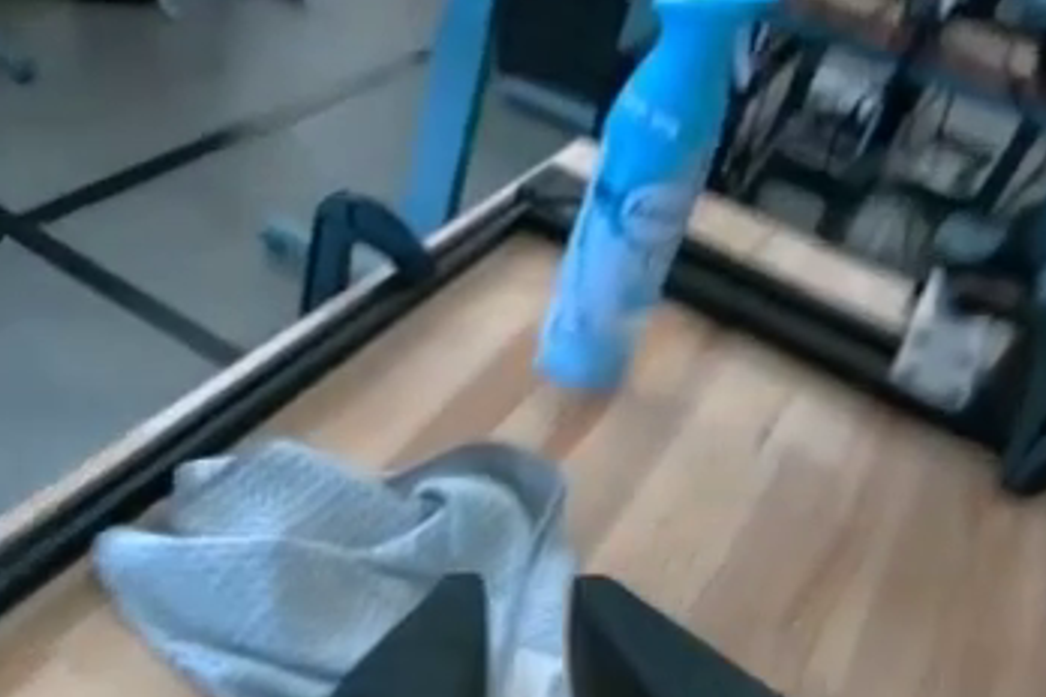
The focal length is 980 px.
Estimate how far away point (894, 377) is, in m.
0.658
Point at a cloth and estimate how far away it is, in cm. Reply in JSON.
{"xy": [299, 551], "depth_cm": 41.3}
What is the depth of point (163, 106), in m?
2.660
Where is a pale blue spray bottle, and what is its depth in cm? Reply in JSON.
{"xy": [665, 115], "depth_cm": 49.0}
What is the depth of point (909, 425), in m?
0.652
